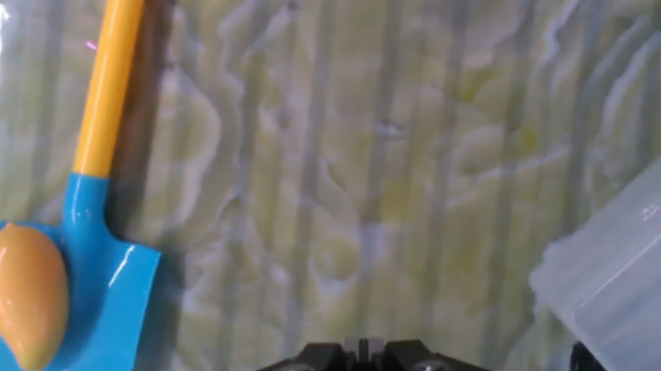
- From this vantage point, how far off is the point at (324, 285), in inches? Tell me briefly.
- 17.1 inches.
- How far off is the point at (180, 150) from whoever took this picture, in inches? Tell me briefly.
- 17.0 inches, roughly.
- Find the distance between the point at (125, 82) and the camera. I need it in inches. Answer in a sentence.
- That's 16.3 inches.
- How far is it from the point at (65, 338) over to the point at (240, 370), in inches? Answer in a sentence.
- They're about 4.0 inches apart.
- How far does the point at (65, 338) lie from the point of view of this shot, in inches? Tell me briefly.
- Around 16.7 inches.
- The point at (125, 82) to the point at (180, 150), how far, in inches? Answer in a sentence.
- I get 2.0 inches.
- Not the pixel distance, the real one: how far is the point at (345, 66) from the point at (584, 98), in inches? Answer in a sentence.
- That's roughly 5.7 inches.
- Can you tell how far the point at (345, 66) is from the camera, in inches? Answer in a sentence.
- That's 16.7 inches.
